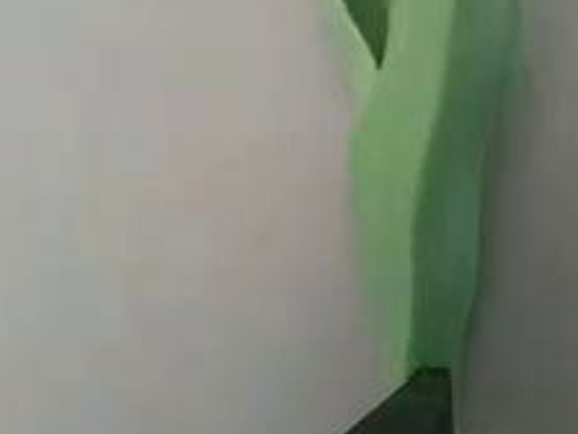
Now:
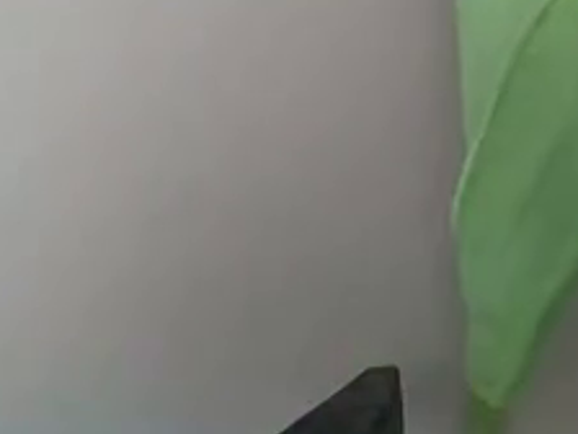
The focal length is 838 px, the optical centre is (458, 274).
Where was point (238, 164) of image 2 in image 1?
[224, 287]
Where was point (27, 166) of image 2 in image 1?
[60, 300]
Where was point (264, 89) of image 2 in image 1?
[242, 224]
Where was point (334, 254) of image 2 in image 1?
[307, 361]
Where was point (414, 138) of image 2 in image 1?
[367, 256]
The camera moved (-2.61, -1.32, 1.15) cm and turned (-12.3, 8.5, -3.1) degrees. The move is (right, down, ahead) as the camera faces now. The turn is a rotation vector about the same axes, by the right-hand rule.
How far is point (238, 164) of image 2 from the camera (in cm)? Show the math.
Match in image 1: (224, 287)
Lens distortion: small
With the camera's turn undone = (224, 287) rotated by (12.3, -8.5, 3.1) degrees = (80, 83)
Shift in x = 80 − 238 = -158 px
Pixels from centre = 80 − 458 = -378 px
Depth = (focal length × move right − pixels from centre × move ahead) / shift = (838 × (-2.61) − (-378) × 1.15) / (-158) = (-2187.18 − (-434.7)) / (-158) = -1752.48 / (-158) = 11.1 cm
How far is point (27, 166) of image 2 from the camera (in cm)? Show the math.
Match in image 1: (60, 300)
Lens distortion: small
With the camera's turn undone = (60, 300) rotated by (12.3, -8.5, 3.1) degrees = (-112, 84)
Shift in x = -112 − 27 = -139 px
Pixels from centre = -112 − 458 = -570 px
Depth = (focal length × move right − pixels from centre × move ahead) / shift = (838 × (-2.61) − (-570) × 1.15) / (-139) = (-2187.18 − (-655.5)) / (-139) = -1531.68 / (-139) = 11.0 cm
